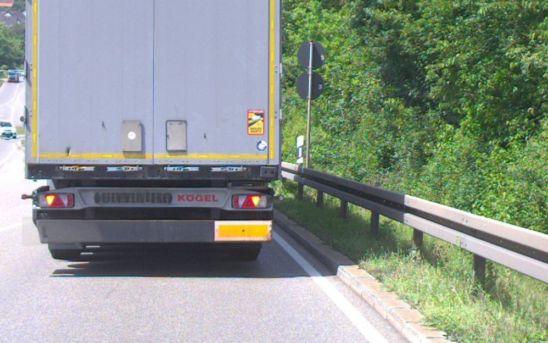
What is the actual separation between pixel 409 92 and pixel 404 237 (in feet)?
54.1

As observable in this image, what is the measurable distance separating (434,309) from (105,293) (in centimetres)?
370

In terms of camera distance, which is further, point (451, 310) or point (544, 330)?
point (451, 310)

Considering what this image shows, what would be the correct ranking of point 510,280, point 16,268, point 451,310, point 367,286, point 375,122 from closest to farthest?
point 451,310 → point 510,280 → point 367,286 → point 16,268 → point 375,122

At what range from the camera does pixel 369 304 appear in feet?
53.3

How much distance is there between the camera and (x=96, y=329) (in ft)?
45.8

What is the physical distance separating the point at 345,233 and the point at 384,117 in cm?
1784

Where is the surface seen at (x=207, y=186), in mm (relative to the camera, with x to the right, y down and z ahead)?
(-781, 174, 22047)

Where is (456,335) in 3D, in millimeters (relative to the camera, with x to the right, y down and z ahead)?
(1235, 1103, 12787)

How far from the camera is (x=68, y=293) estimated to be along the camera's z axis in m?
17.0

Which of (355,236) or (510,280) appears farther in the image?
(355,236)

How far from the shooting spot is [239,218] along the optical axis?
19.5 meters

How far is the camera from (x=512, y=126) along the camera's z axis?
3033 centimetres

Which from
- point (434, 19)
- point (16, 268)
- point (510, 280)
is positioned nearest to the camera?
point (510, 280)

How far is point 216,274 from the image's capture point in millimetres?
19240

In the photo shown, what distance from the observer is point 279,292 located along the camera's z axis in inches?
685

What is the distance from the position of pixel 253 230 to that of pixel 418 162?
818 inches

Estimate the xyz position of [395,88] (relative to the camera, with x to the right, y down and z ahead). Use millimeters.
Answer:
(2855, -1941, 44454)

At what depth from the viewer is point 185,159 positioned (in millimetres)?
18463

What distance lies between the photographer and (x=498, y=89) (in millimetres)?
31351

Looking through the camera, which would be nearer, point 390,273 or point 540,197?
point 390,273

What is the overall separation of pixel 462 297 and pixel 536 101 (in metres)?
14.3

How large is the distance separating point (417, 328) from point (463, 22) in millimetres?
16310
